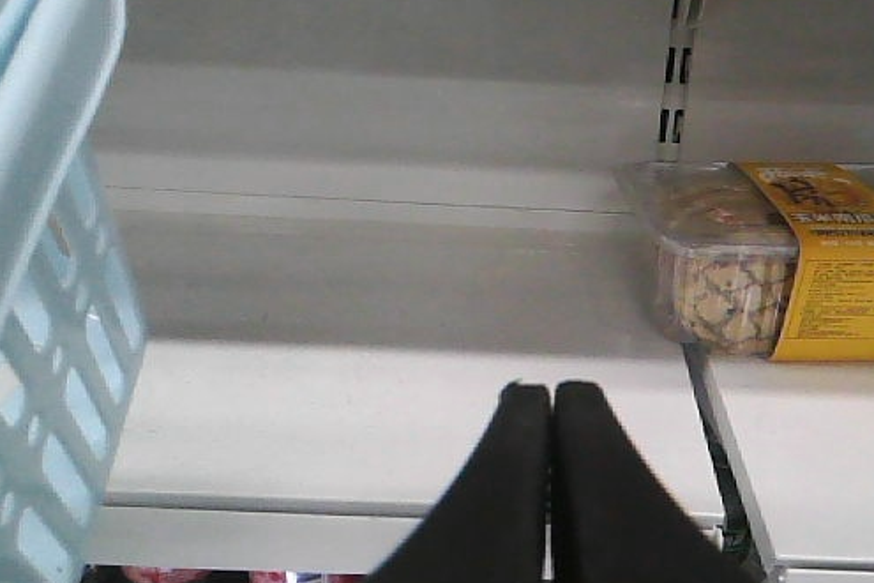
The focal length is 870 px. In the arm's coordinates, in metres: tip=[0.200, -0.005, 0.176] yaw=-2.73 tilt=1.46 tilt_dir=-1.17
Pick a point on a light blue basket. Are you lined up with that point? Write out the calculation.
Light blue basket: pixel (66, 334)
Going straight down, the gripper lands: below the picture
Offset right in the picture: about -0.115 m
Offset up in the picture: about 0.085 m
Picture right, in the arm's axes = (cos(yaw), sin(yaw)) = (cos(-2.73), sin(-2.73)) = (-0.916, -0.400)
Picture up, in the arm's axes = (-sin(yaw), cos(yaw)) = (0.400, -0.916)
Move = offset right * picture right + offset up * picture up = -0.115 * (-0.916, -0.400) + 0.085 * (0.400, -0.916) = (0.139, -0.032) m
Target = tip + move = (0.200, -0.005) + (0.139, -0.032) = (0.339, -0.037) m
Length of the move = sqrt(0.139^2 + (-0.032)^2) = 0.143 m
Lined up (within 0.02 m)? 0.143 >= 0.02, so no
